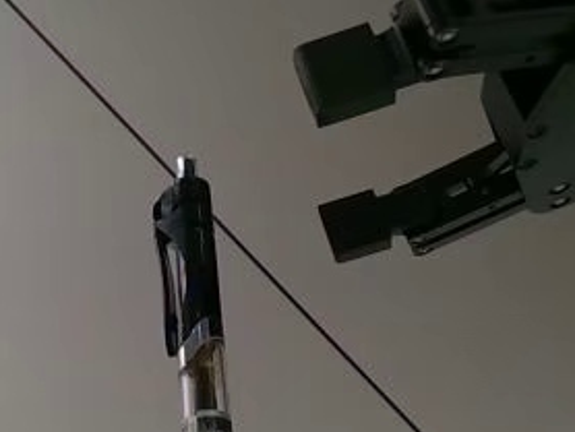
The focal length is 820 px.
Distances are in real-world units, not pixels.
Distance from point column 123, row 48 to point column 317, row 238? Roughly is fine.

0.23 m

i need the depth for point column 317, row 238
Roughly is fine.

0.69 m

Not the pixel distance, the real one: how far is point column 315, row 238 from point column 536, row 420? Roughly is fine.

0.23 m

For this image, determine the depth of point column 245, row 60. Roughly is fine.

0.73 m

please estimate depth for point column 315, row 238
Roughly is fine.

0.69 m

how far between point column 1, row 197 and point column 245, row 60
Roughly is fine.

0.25 m

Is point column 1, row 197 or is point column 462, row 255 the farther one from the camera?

point column 462, row 255

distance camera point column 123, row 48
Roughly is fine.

0.69 m

